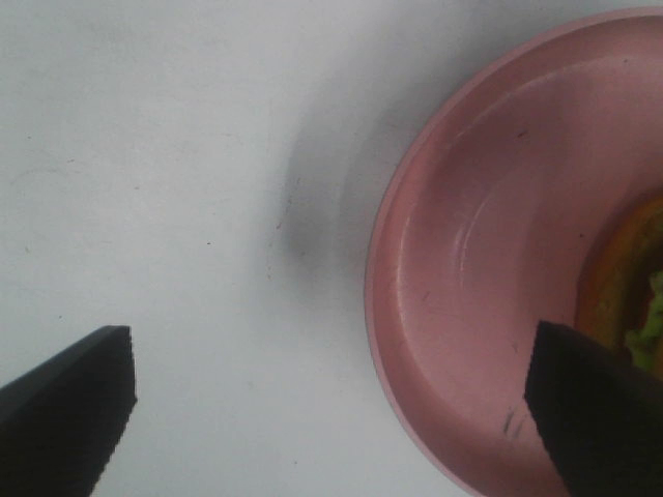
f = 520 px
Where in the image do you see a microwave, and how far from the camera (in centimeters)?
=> not in view
